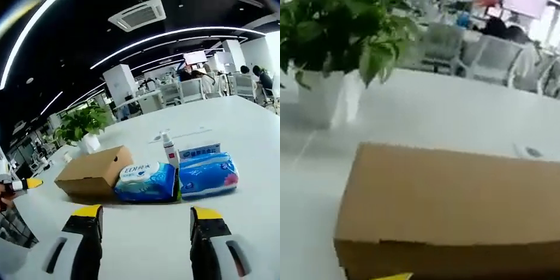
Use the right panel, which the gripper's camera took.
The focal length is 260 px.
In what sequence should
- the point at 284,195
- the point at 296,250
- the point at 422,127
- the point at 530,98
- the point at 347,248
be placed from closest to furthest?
the point at 347,248 < the point at 296,250 < the point at 284,195 < the point at 422,127 < the point at 530,98

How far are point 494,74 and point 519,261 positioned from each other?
88.43 inches

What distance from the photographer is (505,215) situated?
9.06 inches

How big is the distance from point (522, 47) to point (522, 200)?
7.305 ft

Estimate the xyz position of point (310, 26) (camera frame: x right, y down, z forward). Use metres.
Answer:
(-0.199, -0.195, 0.383)

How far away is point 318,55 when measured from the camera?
0.42 metres

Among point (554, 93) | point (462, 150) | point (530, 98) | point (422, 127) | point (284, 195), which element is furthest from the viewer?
point (554, 93)

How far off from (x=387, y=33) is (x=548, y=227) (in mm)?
465

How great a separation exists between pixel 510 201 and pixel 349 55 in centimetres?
37.8

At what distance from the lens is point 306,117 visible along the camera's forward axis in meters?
0.54

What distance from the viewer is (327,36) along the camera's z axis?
1.342ft

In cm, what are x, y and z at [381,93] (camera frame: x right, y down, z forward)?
(-12.0, -14.2, 76.2)

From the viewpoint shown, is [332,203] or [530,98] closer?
[332,203]

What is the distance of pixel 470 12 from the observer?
5817 mm

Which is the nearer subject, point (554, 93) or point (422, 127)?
point (422, 127)

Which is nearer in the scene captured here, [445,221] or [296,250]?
[445,221]

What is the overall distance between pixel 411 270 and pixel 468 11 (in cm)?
667.0

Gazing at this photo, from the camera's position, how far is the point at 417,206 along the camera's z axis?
23.2 centimetres

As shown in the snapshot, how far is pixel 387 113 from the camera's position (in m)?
0.63

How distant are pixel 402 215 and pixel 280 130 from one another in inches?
16.65

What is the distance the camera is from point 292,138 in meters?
0.48

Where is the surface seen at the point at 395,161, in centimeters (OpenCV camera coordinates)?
(-2.8, 2.4, 29.0)

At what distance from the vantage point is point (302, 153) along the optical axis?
0.44 metres
